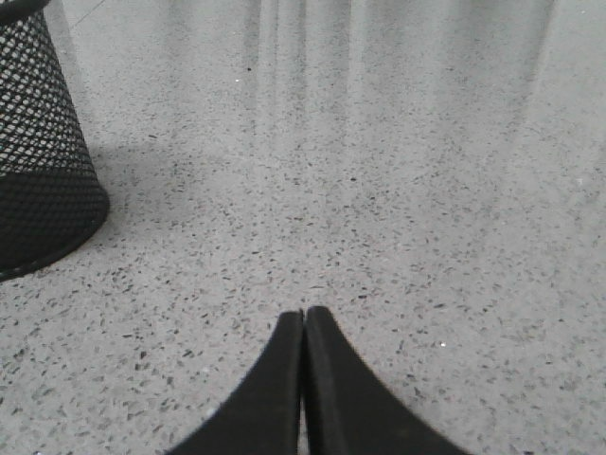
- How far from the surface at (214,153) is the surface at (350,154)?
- 3.1 inches
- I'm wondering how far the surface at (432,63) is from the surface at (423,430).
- 14.2 inches
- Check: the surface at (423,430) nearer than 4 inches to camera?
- yes
